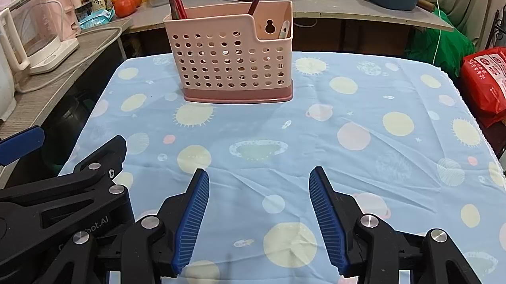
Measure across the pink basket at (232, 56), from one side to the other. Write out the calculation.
True size ≈ 16.3 cm
Opposite edges: (227, 3), (233, 103)
Size in the image = √((233 - 227)² + (103 - 3)²) = 100 px
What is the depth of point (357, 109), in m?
0.366
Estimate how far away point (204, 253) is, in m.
0.220
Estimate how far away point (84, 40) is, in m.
0.572
